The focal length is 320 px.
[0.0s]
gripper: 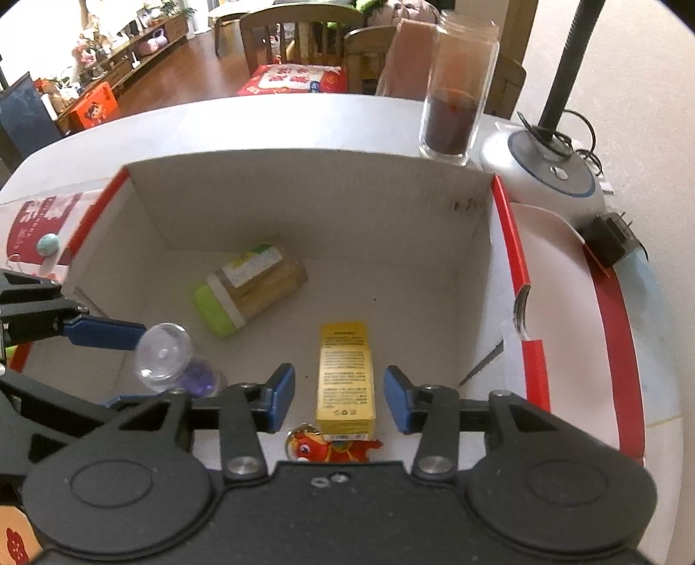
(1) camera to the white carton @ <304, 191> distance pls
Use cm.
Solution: Estimated at 21.4 cm.
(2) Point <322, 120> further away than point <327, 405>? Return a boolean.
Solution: true
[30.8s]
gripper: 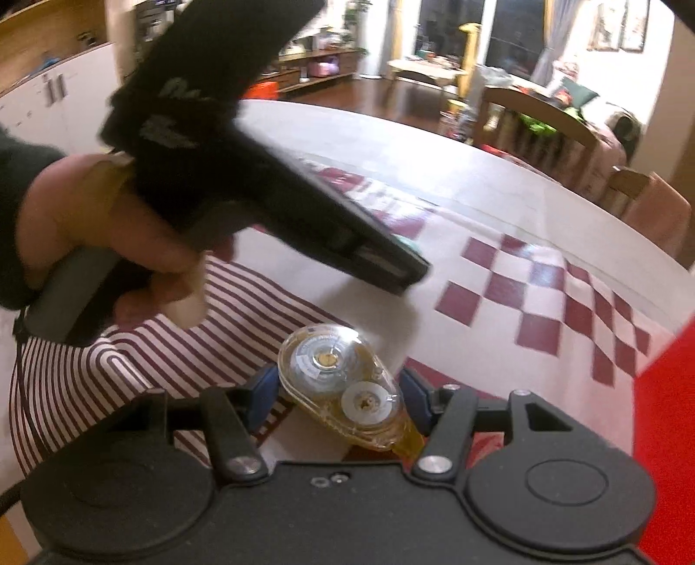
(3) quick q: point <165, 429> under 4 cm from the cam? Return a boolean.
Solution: false
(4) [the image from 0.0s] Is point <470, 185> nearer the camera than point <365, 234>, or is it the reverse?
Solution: That would be point <470, 185>.
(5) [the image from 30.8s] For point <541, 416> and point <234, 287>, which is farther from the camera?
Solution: I'd go with point <234, 287>.
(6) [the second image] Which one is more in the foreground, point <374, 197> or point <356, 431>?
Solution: Point <356, 431> is in front.
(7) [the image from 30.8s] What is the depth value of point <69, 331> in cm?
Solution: I'd estimate 10.5 cm.
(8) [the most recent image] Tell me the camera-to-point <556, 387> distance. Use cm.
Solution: Somewhere near 16.8 cm.
